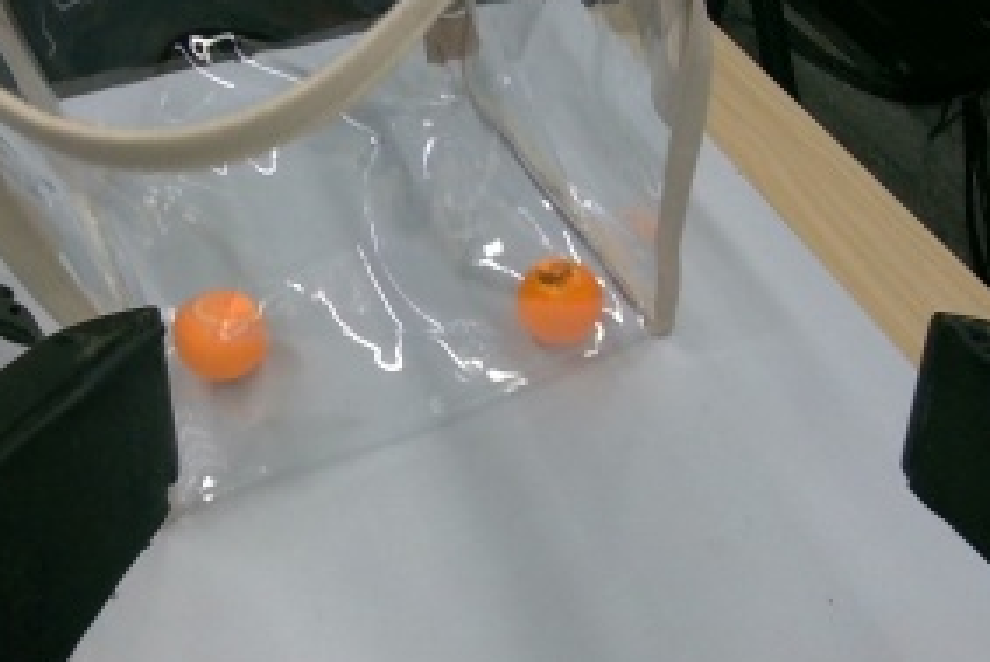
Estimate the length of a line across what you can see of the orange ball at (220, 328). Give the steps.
Physical size: about 4.0 cm
Opposite edges: (220, 292), (220, 380)
Apparent size = 380 - 292 = 88 px
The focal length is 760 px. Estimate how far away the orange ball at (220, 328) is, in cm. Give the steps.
Distance from the camera = focal length * physical size / apparent size = 760 * 4.0 / 88 = 34.5 cm
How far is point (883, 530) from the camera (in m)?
0.319
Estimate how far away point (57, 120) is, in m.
0.144
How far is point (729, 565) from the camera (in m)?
0.307
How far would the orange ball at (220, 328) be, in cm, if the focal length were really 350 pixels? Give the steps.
Distance from the camera = focal length * physical size / apparent size = 350 * 4.0 / 88 = 15.9 cm
